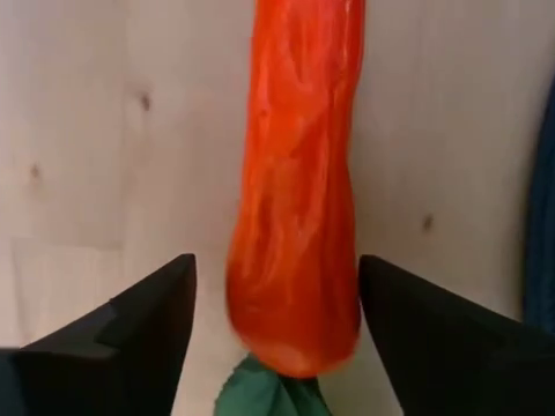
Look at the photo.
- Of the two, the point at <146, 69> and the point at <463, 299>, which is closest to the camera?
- Looks like the point at <463, 299>.
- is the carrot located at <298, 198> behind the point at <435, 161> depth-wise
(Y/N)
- N
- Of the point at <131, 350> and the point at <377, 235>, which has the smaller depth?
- The point at <131, 350> is closer to the camera.
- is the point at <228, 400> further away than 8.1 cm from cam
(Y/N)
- Y
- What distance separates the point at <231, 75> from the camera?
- About 11.9 cm from the camera.
